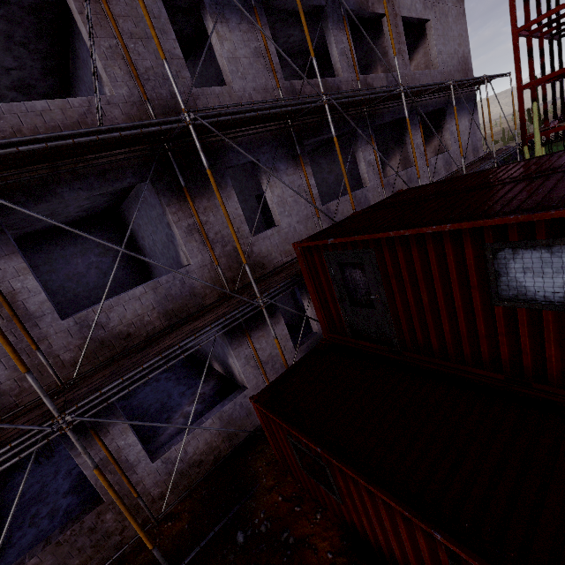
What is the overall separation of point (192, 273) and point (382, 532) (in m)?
6.26

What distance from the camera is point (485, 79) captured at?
13.8m

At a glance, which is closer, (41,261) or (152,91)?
(152,91)

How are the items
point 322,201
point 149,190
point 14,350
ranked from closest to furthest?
point 14,350 < point 149,190 < point 322,201

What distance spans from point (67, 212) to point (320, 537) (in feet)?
37.3

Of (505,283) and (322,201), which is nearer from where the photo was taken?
(505,283)

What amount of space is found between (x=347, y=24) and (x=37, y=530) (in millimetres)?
18610

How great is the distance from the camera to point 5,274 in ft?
17.1

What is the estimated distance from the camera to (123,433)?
6441 millimetres

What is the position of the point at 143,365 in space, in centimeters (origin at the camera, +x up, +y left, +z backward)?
(-149, 249, -505)

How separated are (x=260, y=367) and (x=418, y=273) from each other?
5.38 m

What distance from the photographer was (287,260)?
9094mm

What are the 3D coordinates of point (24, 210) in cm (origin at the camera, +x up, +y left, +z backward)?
(102, 367, -402)

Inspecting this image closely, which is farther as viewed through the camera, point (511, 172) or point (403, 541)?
point (511, 172)

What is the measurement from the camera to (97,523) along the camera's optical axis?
20.3 feet

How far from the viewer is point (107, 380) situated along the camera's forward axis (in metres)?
5.15

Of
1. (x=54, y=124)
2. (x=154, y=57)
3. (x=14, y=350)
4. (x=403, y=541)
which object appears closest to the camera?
(x=403, y=541)

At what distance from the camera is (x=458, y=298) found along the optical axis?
14.1 ft

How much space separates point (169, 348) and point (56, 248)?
9.99 m

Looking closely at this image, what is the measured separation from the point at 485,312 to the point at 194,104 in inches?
308

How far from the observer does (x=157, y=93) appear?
6.66m

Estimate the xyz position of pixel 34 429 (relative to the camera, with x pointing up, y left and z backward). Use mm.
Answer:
(-2189, 3688, -4207)

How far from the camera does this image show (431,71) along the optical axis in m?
14.1
